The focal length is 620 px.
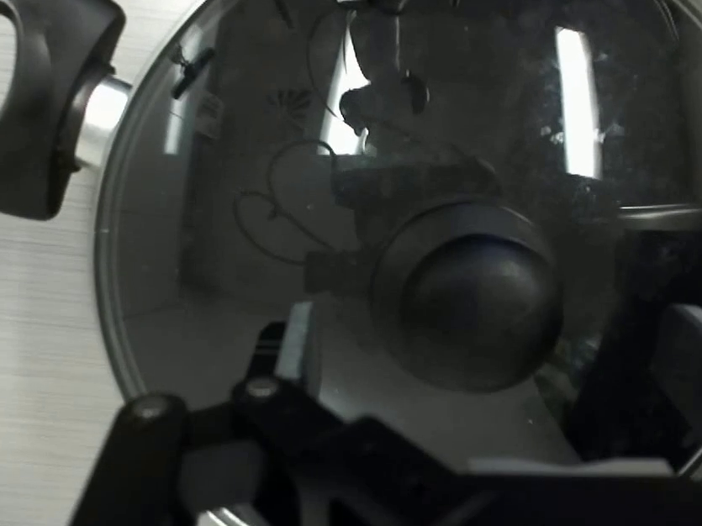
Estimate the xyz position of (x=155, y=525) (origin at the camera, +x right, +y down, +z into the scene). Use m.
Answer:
(-0.026, 0.036, 0.085)

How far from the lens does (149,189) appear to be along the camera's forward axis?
0.211 meters

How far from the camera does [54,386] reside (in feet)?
1.092

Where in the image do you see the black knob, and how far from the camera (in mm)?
(480,314), 158 mm

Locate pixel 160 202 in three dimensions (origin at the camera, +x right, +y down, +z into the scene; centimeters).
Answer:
(-6.5, -2.1, 21.2)

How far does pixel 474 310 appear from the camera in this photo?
15.8 centimetres

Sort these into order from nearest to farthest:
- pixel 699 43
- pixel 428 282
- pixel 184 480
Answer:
pixel 184 480
pixel 428 282
pixel 699 43

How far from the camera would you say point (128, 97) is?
20.7 centimetres

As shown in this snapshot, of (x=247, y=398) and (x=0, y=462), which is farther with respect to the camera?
(x=0, y=462)

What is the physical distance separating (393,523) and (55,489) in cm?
32.3

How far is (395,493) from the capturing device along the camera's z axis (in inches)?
3.31

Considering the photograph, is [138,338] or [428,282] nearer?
[428,282]

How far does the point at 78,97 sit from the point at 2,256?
0.497 feet

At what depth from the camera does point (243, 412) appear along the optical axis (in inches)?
4.36

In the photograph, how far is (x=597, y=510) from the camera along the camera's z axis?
0.088 meters

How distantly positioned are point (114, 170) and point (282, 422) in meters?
0.133

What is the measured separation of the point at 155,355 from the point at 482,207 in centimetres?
12.4

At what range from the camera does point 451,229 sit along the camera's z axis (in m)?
0.164
